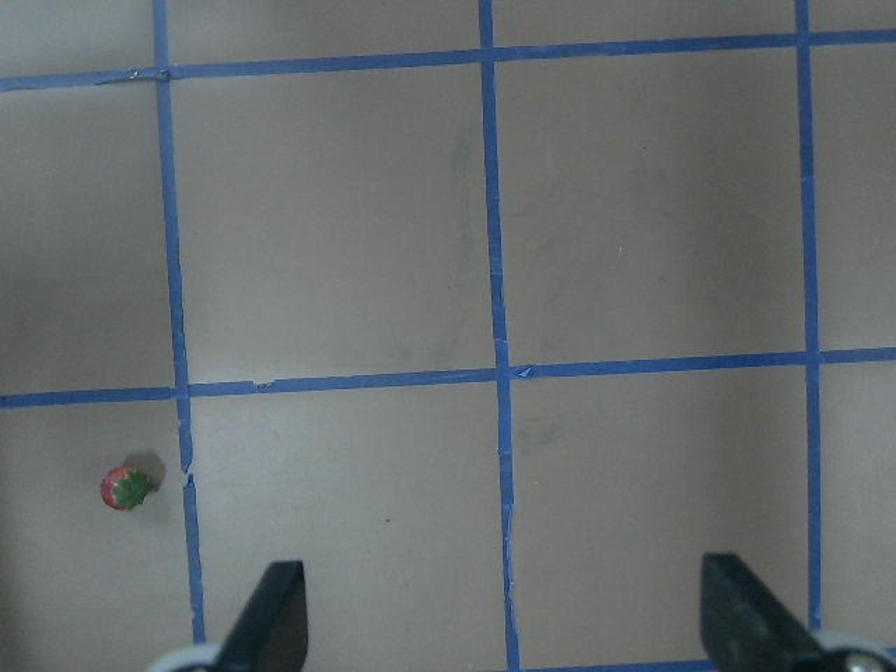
The left/right displacement of the strawberry relative to the tool tip is twenty-five centimetres left.
The fingertips would come level with the strawberry after a forward move of thirty centimetres.
